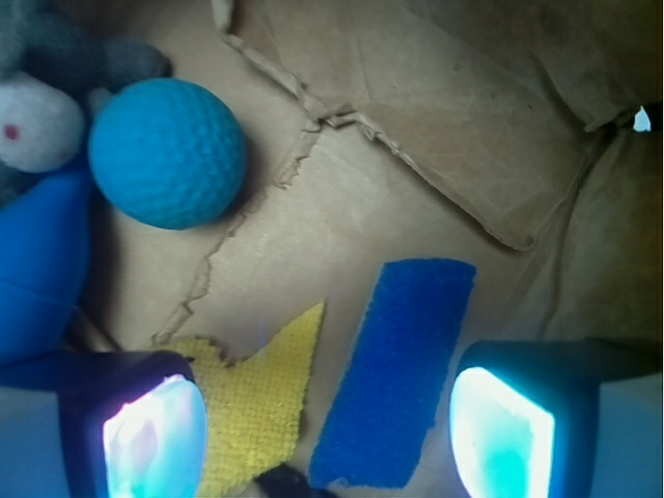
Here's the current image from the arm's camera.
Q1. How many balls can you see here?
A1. There is one ball.

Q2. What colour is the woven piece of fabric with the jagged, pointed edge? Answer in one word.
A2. Yellow

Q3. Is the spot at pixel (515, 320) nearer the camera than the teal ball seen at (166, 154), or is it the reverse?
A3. The teal ball seen at (166, 154) sits closer.

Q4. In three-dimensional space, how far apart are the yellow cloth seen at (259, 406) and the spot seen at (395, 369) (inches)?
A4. About 1.7 inches, straight-line.

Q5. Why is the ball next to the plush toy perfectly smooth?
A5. It isn't; its surface is dimpled.

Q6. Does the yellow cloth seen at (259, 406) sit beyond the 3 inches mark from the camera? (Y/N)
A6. Y.

